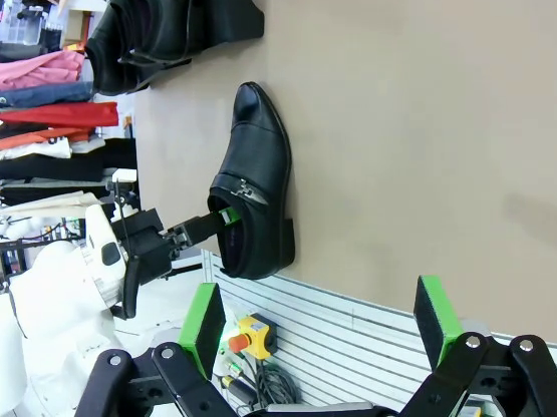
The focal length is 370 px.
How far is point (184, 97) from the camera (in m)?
0.694
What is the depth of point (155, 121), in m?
0.801
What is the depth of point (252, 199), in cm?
45.7
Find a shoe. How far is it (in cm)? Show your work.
Location: (251, 180)
Edge pixels: (246, 83), (253, 279)
Size in the image = sqrt((253 - 246)^2 + (279 - 83)^2) = 196 px
Actual size ≈ 27.3 cm
Distance from the camera = focal length * actual size / size in the image = 370 * 27.3 / 196 = 51.5 cm
